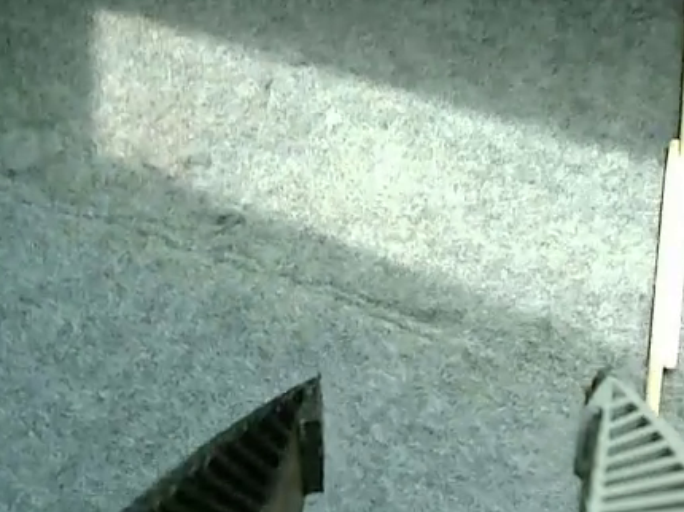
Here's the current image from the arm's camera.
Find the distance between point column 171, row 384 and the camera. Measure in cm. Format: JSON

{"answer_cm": 31.6}

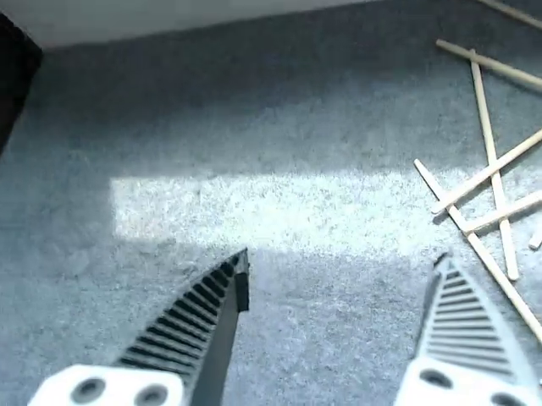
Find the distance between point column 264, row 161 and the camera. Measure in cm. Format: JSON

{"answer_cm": 33.1}

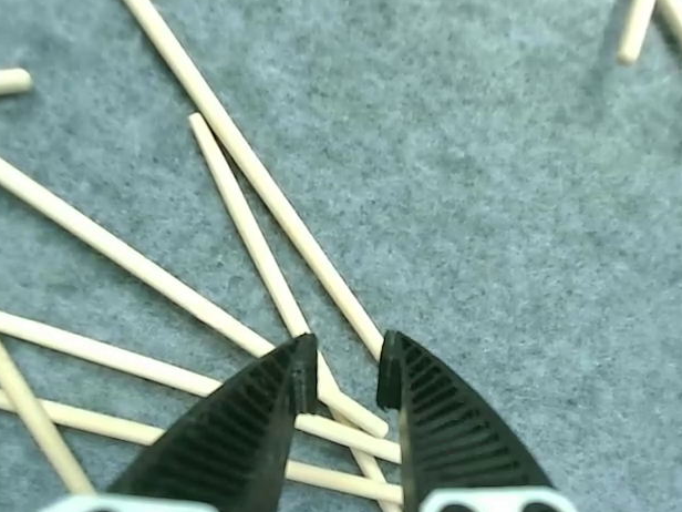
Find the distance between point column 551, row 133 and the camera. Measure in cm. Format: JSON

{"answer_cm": 15.2}

